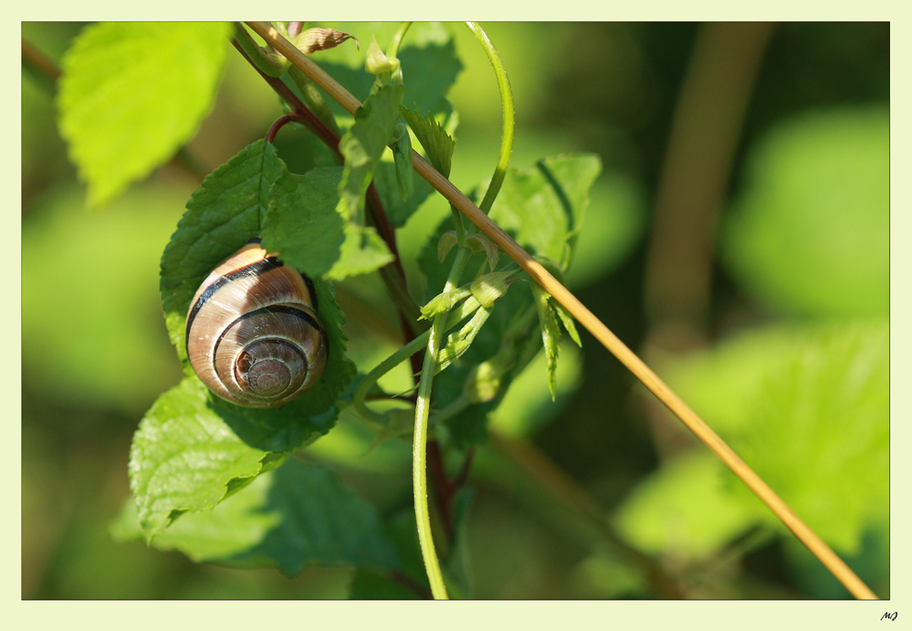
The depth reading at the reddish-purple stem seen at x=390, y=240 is 5.2 inches.
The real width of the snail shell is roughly 0.8 inches.
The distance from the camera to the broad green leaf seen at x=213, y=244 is 5.0 inches.
